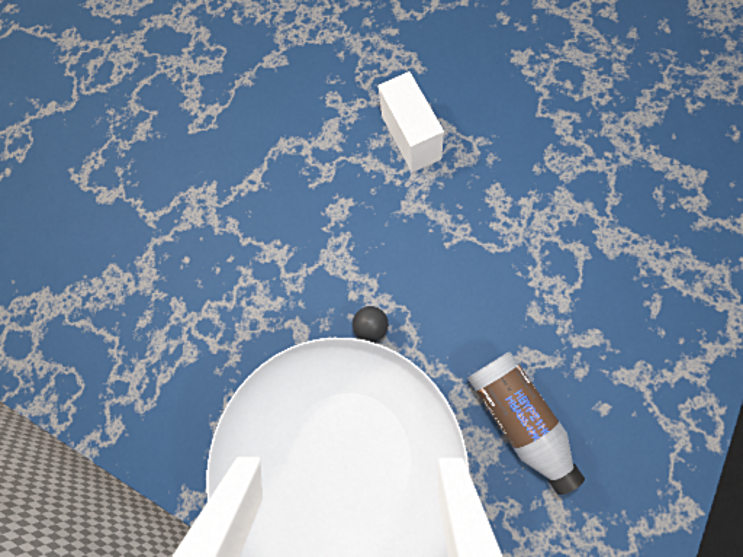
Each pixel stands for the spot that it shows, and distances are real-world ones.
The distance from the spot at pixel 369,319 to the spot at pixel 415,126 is 222 millimetres.
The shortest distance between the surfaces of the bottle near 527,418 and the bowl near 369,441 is 41 millimetres.
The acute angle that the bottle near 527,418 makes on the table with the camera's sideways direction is 59 deg.
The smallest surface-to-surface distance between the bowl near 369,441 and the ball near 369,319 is 18 millimetres.
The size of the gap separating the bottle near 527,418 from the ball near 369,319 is 96 millimetres.
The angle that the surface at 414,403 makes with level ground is 39 deg.
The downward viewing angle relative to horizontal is 73 deg.
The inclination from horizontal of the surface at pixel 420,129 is 0 deg.
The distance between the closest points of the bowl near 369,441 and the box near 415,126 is 223 millimetres.
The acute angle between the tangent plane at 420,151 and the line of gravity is 0 deg.
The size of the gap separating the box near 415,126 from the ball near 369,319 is 179 millimetres.
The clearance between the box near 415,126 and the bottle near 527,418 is 243 millimetres.
